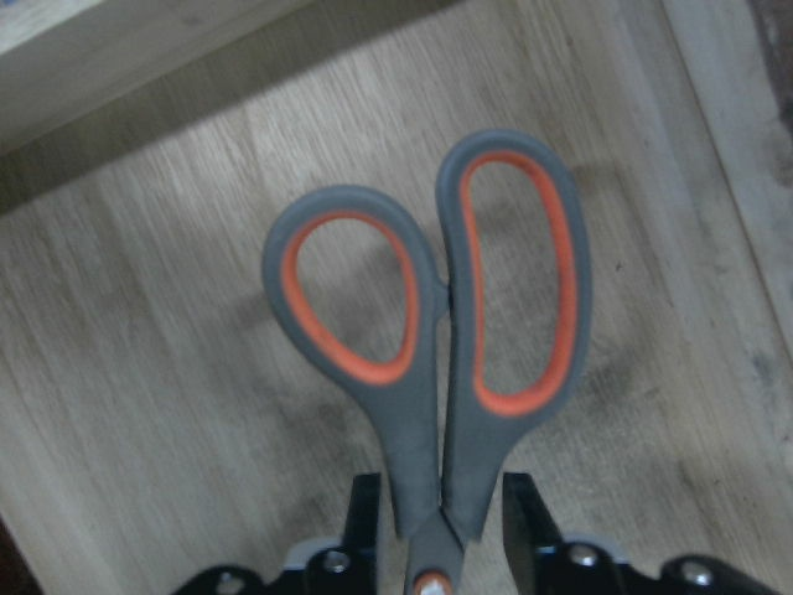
Relative to the gripper's current aim, how far over and up or down is the handle at (480, 412)?
(a) 0.8 cm to the right / 3.2 cm up
(b) 0.8 cm to the right / 3.2 cm down
-> (a)
How far back from the lens is the handle at (480, 412)?
(a) 14.1 cm
(b) 6.5 cm
-> (a)
